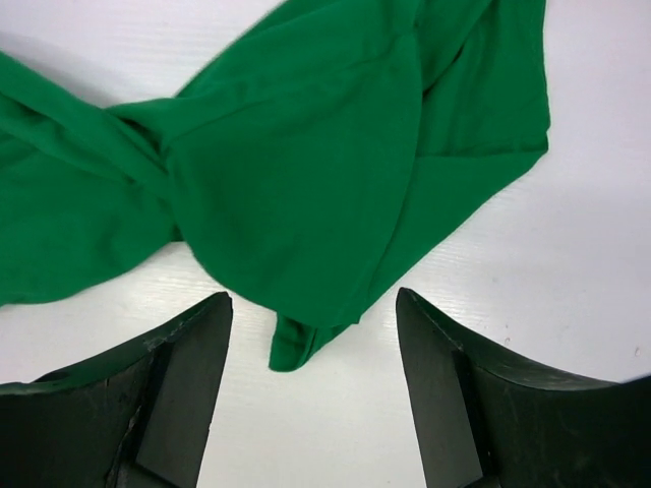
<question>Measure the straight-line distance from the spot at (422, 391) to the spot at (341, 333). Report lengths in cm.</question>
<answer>17.7cm</answer>
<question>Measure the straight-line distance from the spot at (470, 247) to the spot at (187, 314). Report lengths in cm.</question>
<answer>21.0cm</answer>
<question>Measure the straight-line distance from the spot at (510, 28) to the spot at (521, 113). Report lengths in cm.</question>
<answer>5.2cm</answer>
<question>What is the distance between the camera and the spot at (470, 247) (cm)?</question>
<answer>27.3cm</answer>
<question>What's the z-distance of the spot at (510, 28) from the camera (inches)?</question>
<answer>9.7in</answer>
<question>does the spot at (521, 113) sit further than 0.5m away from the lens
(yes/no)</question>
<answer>No</answer>
